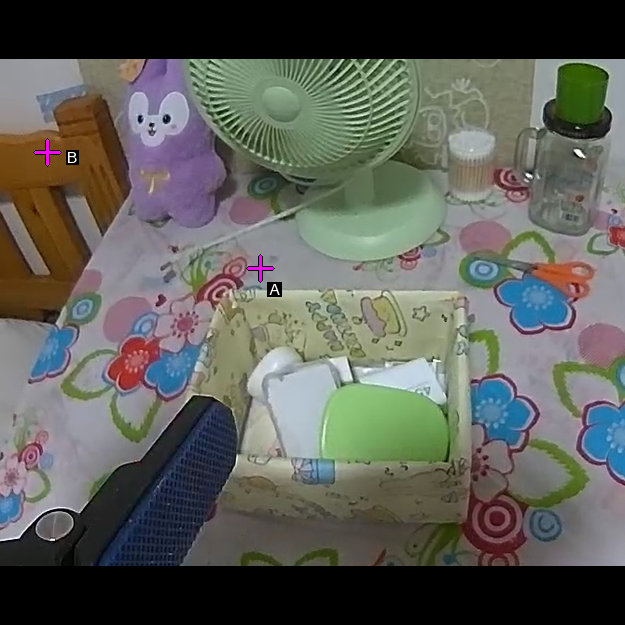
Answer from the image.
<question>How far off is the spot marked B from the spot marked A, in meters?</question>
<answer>It's about 0.401m.</answer>
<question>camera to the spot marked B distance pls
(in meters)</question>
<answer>I'd estimate 0.762m.</answer>
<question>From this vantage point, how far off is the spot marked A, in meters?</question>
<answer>Approximately 0.642m.</answer>
